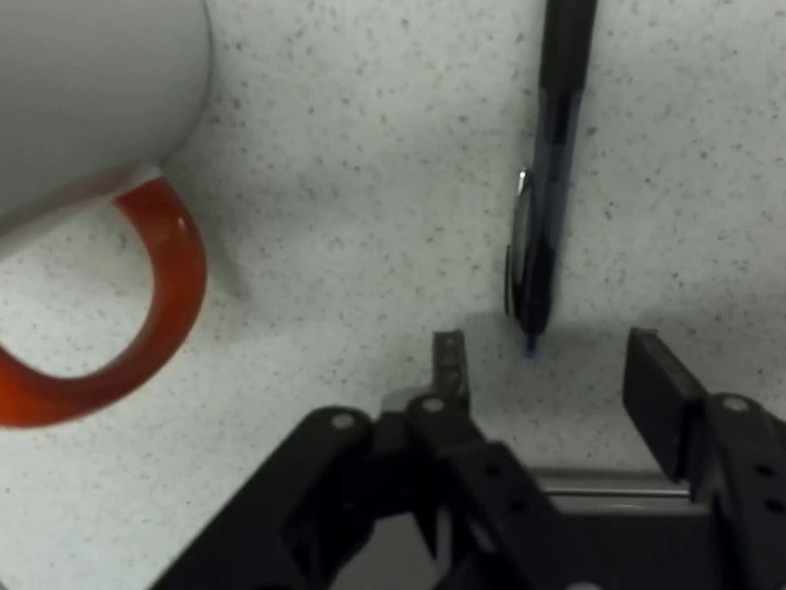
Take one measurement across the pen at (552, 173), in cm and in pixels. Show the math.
Actual size ≈ 1.3 cm
Edges: (523, 169), (570, 176)
Size in pixels = √((570 − 523)² + (176 − 169)²) = 48 px
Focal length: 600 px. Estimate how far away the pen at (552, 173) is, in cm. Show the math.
Distance from the camera = focal length × actual size / size in pixels = 600 × 1.3 / 48 = 16.2 cm
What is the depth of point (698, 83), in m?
0.15
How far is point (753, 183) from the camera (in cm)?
16.5
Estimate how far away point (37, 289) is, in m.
0.19
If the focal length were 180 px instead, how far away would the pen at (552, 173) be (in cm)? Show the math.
Distance from the camera = focal length × actual size / size in pixels = 180 × 1.3 / 48 = 4.9 cm
